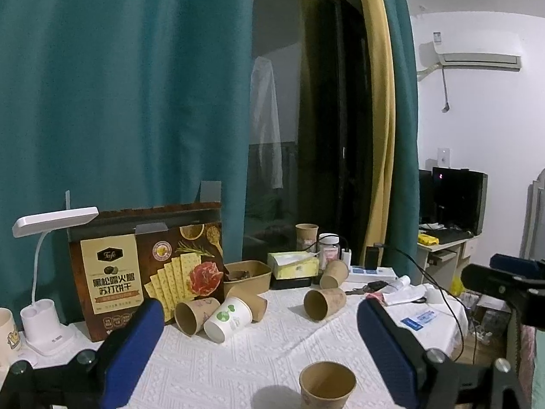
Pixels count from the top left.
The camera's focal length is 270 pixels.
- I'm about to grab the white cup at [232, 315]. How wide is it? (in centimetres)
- 6 cm.
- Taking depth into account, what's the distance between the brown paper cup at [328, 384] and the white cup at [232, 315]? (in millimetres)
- 241 mm.
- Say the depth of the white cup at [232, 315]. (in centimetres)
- 50 cm.
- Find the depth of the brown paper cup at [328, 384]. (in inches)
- 13 in.
